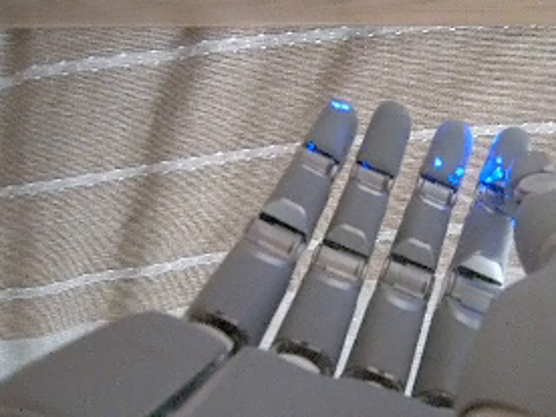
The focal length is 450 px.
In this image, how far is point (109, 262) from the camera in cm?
61.6

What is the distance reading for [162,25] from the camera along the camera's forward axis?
21.22 inches

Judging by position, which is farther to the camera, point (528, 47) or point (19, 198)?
point (19, 198)

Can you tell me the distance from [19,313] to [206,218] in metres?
0.257

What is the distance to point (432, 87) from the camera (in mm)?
504

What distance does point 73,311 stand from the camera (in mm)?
635

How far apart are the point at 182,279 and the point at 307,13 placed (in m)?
0.324

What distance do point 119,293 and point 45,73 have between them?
0.234 metres

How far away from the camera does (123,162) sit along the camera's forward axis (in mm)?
591

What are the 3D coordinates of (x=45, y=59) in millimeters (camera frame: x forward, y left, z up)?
(588, 230, 139)

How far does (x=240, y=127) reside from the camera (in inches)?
22.01

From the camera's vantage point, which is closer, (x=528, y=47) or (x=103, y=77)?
(x=528, y=47)

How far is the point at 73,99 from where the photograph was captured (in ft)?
1.932

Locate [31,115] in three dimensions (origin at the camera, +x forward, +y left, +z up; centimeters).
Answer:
(60.1, 25.2, 8.6)

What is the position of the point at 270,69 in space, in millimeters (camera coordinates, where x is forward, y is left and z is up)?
(542, 0, 140)

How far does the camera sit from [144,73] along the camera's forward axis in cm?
57.0

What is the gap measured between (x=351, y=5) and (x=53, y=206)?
0.404 m

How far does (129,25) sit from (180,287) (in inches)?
10.59

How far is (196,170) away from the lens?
0.577 metres

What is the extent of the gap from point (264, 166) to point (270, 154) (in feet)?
0.049
